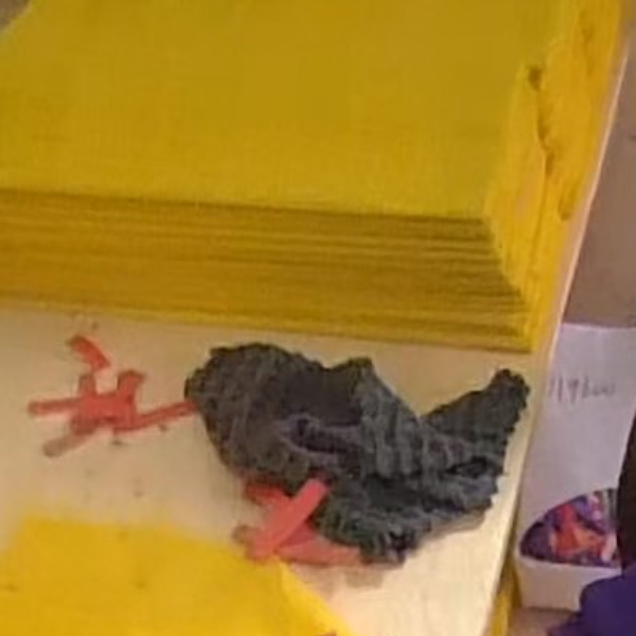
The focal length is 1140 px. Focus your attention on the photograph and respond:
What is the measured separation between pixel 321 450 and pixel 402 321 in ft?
0.398

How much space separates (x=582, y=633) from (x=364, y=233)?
0.299m

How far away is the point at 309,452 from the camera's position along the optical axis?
1.834 feet

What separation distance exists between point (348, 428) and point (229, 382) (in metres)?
0.085

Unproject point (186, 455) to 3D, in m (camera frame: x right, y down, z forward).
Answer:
(-0.070, 0.073, 0.607)

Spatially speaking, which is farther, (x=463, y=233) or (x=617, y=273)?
(x=617, y=273)

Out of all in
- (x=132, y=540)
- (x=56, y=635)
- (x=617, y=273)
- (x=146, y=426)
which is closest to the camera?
(x=56, y=635)

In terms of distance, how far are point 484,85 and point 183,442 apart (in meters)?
0.384

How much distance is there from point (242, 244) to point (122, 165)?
248 mm

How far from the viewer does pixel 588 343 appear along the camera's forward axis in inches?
41.45

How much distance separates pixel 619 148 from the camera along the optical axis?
1010 millimetres

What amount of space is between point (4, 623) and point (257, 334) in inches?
9.32

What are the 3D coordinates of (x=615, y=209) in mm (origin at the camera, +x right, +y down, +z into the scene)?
(271, -99, 1036)

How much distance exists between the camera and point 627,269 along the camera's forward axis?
41.47 inches

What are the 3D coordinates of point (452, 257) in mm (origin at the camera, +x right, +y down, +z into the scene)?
(72, -33, 613)

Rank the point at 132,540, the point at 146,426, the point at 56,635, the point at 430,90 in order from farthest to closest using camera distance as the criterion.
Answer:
the point at 430,90 → the point at 146,426 → the point at 132,540 → the point at 56,635

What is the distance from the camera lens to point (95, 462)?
2.030ft

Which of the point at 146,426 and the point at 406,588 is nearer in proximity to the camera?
the point at 406,588

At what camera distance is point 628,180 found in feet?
3.345

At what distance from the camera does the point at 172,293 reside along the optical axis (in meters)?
0.686

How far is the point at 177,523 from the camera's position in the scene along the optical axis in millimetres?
575

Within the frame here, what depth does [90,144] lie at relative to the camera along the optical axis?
0.832 metres
